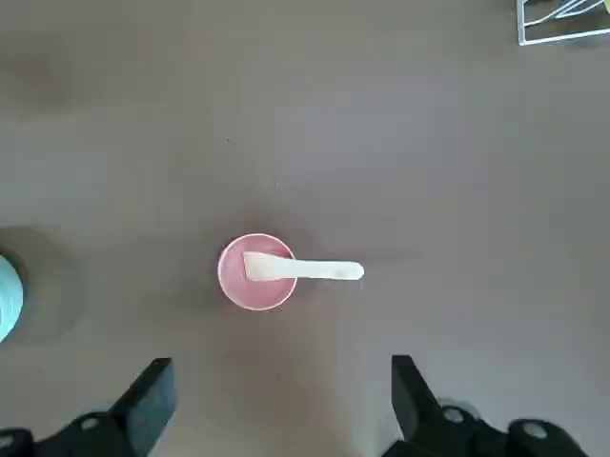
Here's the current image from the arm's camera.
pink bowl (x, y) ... x=250, y=295
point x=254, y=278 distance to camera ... 59.9 centimeters
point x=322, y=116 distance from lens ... 57.7 centimeters
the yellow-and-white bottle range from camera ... yellow-and-white bottle not visible
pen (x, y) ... not in the image
